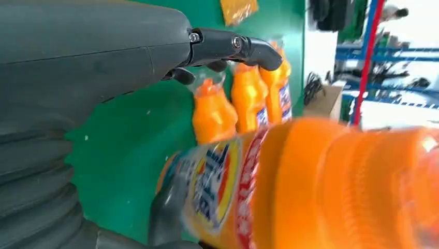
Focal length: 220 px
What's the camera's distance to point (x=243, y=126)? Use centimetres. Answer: Around 45.0cm.
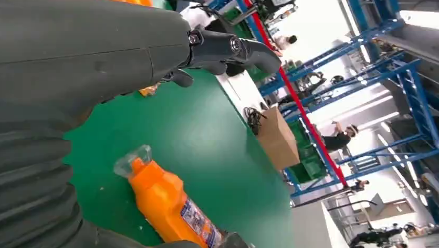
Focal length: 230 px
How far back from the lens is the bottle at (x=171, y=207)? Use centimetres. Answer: Its depth is about 32.2cm.
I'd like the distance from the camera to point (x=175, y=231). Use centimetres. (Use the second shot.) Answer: 32.1cm from the camera.
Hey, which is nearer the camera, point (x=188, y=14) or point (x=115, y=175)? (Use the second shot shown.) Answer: That's point (x=115, y=175).
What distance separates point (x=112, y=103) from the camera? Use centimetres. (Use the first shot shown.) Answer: Somewhere near 25.8cm.
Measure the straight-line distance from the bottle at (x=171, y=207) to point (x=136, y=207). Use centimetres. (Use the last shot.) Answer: approx 6.7cm
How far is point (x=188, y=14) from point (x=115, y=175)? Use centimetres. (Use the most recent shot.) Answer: It's about 80.8cm.
